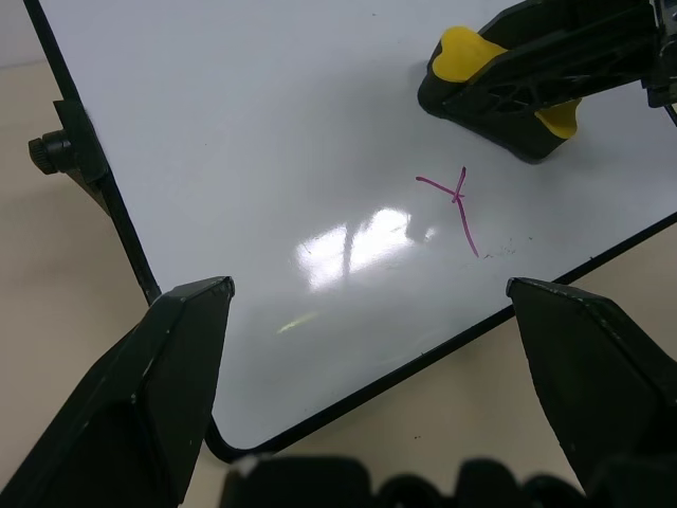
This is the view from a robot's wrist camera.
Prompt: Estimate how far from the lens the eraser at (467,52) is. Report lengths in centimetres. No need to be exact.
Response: Looks like 17 cm.

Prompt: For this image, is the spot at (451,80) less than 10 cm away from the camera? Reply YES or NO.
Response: NO

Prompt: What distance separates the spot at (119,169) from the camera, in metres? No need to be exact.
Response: Its depth is about 0.14 m.

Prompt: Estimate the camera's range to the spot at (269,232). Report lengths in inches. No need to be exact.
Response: Somewhere near 6 in.

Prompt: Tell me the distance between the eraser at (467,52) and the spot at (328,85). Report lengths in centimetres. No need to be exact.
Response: Around 6 cm, point to point.

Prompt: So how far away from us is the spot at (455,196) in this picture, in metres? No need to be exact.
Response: That's 0.17 m.

